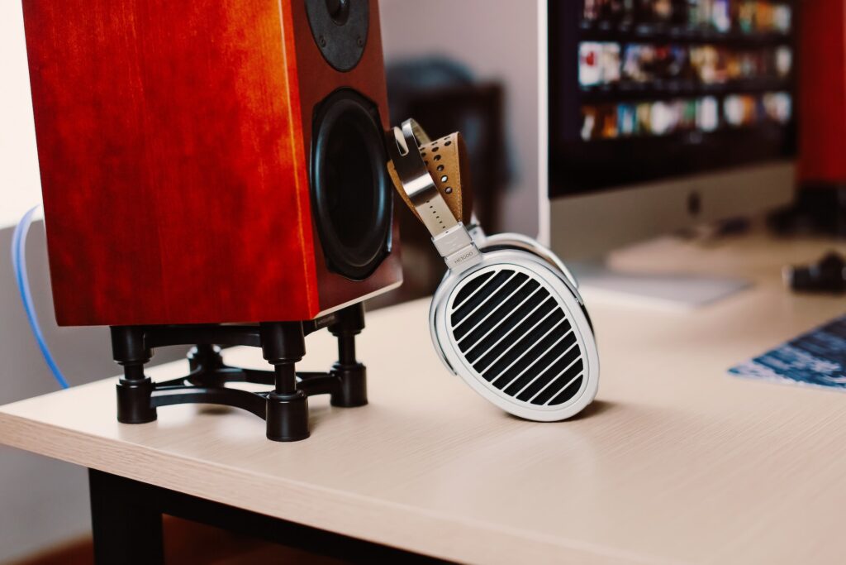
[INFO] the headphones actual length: 22.1 cm
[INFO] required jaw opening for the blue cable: 0.8 cm
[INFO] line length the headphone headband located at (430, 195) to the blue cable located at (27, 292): 40.2 cm
